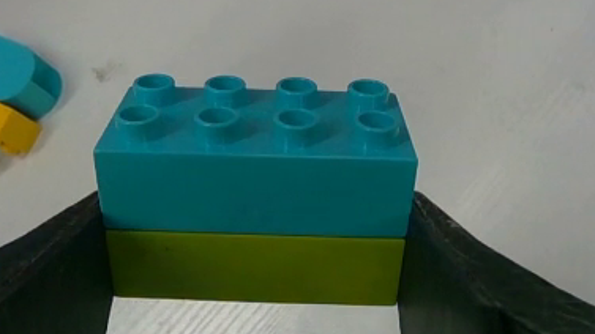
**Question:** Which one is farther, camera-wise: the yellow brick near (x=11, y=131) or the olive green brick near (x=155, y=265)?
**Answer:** yellow brick

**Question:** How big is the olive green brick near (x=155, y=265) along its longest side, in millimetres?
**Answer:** 60

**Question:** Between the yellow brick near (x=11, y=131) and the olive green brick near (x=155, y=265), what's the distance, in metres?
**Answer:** 0.268

